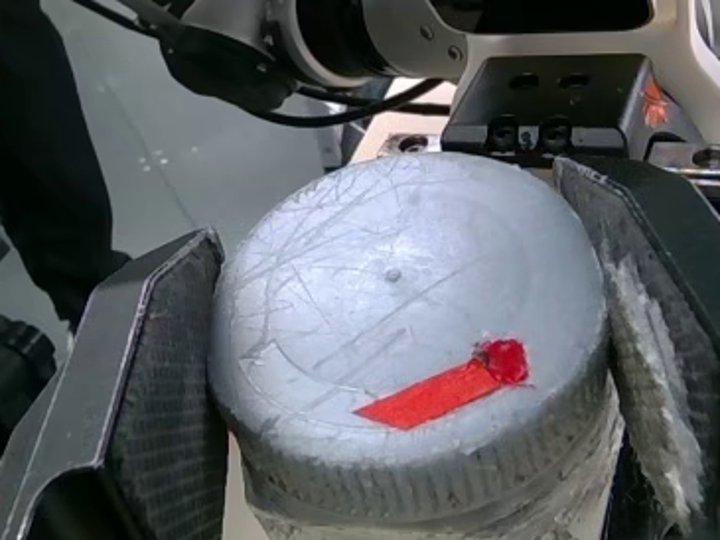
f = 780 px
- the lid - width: 4.1 centimetres
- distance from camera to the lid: 7.9 centimetres
